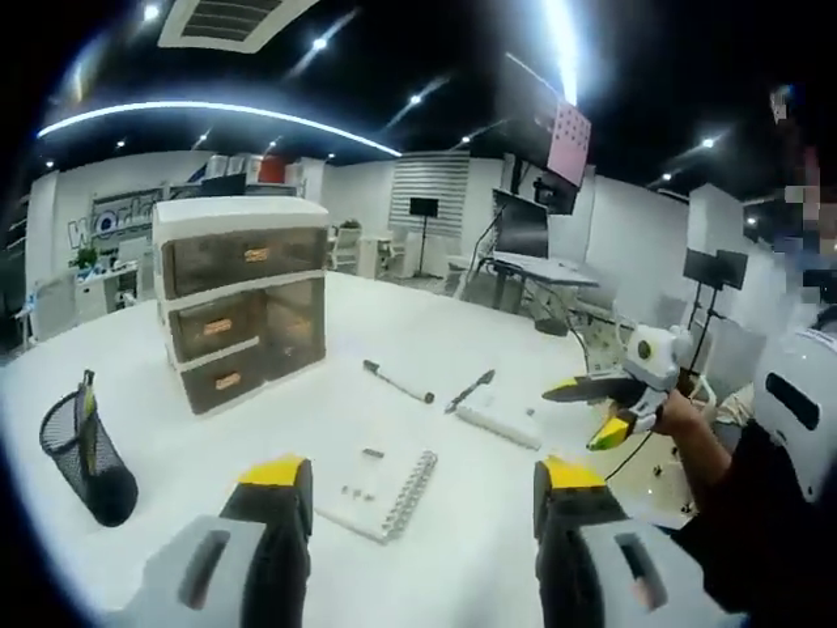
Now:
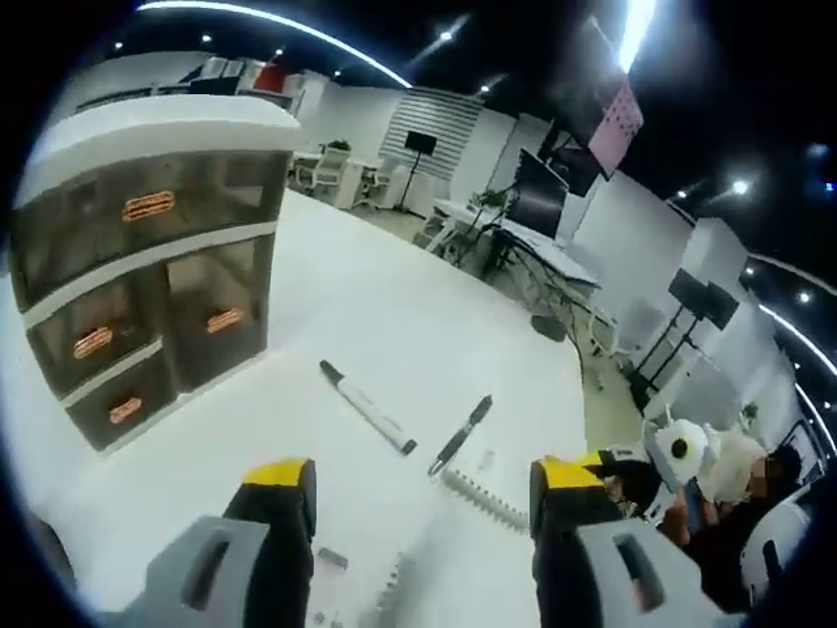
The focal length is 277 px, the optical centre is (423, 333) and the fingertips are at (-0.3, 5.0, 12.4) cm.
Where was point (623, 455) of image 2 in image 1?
[599, 377]
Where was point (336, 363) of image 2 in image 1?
[374, 360]
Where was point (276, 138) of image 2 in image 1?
[317, 220]
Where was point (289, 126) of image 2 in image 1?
[323, 212]
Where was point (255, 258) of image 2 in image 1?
[313, 293]
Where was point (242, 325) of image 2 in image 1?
[309, 337]
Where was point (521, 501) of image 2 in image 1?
[520, 425]
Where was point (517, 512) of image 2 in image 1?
[515, 430]
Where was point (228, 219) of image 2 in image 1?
[298, 267]
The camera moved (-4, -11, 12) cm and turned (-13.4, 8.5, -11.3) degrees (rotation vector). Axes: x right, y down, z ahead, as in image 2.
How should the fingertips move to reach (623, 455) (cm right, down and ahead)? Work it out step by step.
Match in image 1: (599, 377)
Lens distortion: too large to triangulate
Estimated depth ~ 22.6 cm
Right of the camera ~ 22.3 cm
Down from the camera ~ 13.6 cm
Offset = (right, down, depth) - fingertips = (22.3, 13.6, 22.6) - (-0.3, 5.0, 12.4) = (22.6, 8.6, 10.2) cm
Between the fingers? no
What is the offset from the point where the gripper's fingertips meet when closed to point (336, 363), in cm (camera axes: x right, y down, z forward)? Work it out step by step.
Match in image 1: (374, 360)
Lens distortion: small
Without the rotation = (374, 360) rotated by (13.4, -8.5, 11.3) degrees = (332, 280)
Disparity in y = 280 - 363 = -83 px
Pixels from centre = 280 - 333 = -53 px
Depth = (focal length * move down - pixels from centre * move ahead) / disparity = (277 * (-11) - (-53) * 12) / (-83) = (-3047 - (-636)) / (-83) = -2411 / (-83) = 29.0 cm
Right of the camera ~ -9.4 cm
Down from the camera ~ 3.2 cm
Offset = (right, down, depth) - fingertips = (-9.4, 3.2, 29.0) - (-0.3, 5.0, 12.4) = (-9.1, -1.8, 16.6) cm
Between the fingers? no
